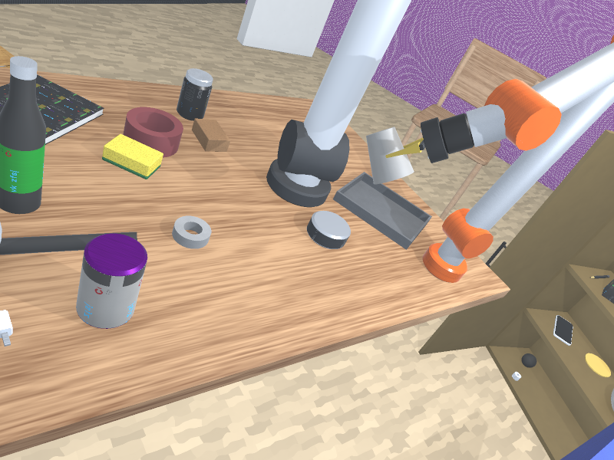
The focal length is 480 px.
Question: Does the gap between the lens and the sponge @ (132, 156) exceed 200 cm?
Answer: No.

Question: Check which of the can @ (328, 230) and the jar @ (194, 94) is farther from the camera.
Answer: The jar.

Question: nearer the camera? the cup @ (384, 164) or the point at (282, 152)
Answer: The cup @ (384, 164).

